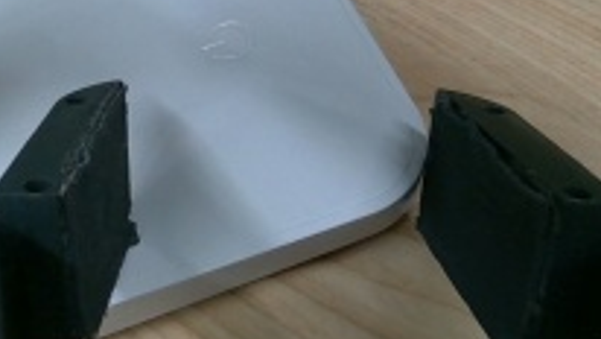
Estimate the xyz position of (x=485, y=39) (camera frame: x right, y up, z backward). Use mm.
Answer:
(38, 27, -135)

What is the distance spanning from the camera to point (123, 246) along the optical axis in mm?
89

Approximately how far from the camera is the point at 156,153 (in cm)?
10.6

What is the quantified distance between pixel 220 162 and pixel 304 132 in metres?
0.015

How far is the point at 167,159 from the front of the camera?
10.4cm

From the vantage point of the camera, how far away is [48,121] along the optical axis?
79 mm

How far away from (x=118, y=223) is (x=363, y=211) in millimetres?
38

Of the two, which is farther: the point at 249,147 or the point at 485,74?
the point at 485,74

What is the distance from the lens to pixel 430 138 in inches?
3.67

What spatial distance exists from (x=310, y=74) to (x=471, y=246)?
3.8 centimetres

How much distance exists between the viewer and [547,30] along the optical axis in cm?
13.5

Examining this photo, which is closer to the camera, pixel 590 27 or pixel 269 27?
pixel 269 27

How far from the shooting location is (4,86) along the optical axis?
11.8 cm

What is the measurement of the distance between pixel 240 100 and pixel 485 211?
44mm

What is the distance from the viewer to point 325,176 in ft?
0.326

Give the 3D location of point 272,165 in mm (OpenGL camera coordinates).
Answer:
(-5, 1, -105)

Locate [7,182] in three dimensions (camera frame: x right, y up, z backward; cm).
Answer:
(-3.2, -0.2, -6.6)

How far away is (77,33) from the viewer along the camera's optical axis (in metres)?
0.124

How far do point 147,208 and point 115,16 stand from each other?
0.144 ft
